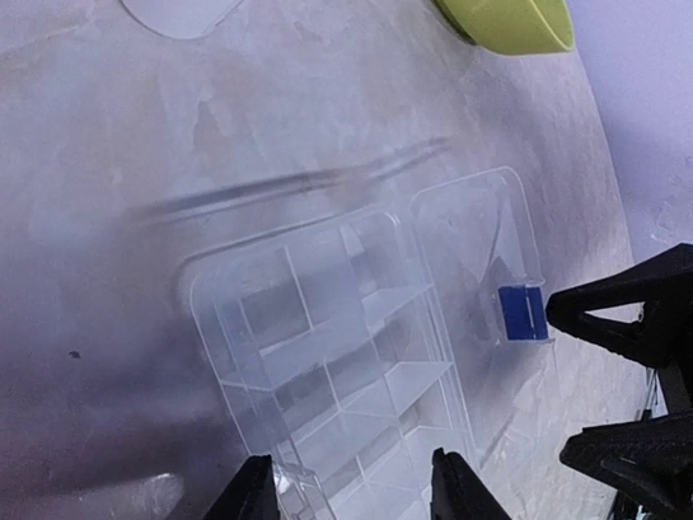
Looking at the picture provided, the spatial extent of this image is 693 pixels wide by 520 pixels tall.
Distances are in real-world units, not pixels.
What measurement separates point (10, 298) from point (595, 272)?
384 millimetres

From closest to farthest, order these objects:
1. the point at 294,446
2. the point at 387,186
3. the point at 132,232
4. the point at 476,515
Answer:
the point at 476,515 → the point at 132,232 → the point at 294,446 → the point at 387,186

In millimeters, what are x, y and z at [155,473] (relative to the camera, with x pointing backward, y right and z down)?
(-84, -41, 47)

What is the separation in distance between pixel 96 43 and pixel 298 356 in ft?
0.309

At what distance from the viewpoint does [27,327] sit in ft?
0.233

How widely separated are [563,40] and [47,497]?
294mm

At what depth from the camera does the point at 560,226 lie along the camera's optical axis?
28.3 cm

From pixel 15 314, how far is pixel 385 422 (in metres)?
0.109

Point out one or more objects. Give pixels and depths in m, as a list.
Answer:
- lid [474,251]: 0.190 m

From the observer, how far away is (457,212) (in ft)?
0.602

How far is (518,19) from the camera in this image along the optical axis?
0.177m

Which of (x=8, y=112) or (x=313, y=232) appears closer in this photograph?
(x=8, y=112)

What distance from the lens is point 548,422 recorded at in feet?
0.762

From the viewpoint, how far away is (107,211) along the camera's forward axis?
86mm

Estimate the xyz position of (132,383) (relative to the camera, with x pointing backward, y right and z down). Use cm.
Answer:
(-8.5, -4.5, 2.6)

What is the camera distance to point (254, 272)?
11.1 centimetres

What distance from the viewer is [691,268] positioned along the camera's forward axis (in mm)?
159

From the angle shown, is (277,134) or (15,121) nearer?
(15,121)
